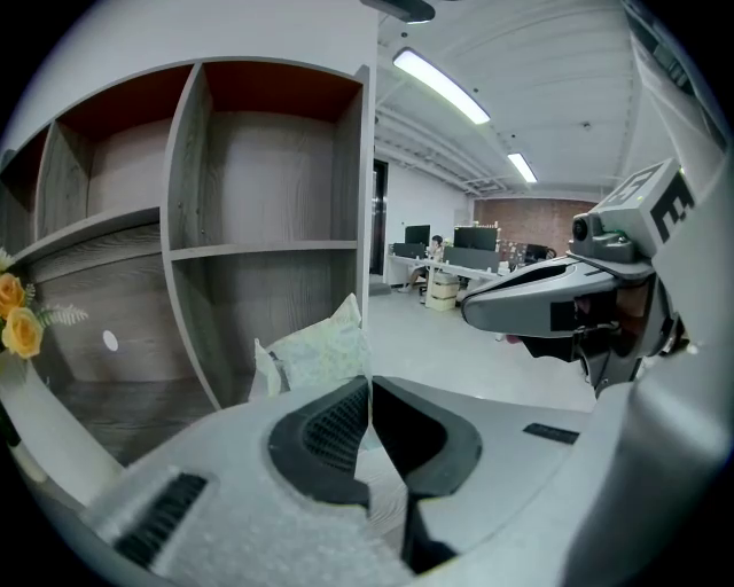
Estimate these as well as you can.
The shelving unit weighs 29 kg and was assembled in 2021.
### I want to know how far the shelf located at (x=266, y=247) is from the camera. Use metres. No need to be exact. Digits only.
0.2

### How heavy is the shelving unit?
The shelving unit weighs 29 kg.

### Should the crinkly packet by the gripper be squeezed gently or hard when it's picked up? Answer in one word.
Gently

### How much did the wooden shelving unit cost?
The photo doesn't show what the shelving unit cost.

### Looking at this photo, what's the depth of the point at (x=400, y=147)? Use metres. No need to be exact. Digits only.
2.6

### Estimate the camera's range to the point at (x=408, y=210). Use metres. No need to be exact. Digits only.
3.3

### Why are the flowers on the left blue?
They aren't blue; they're yellow-orange.

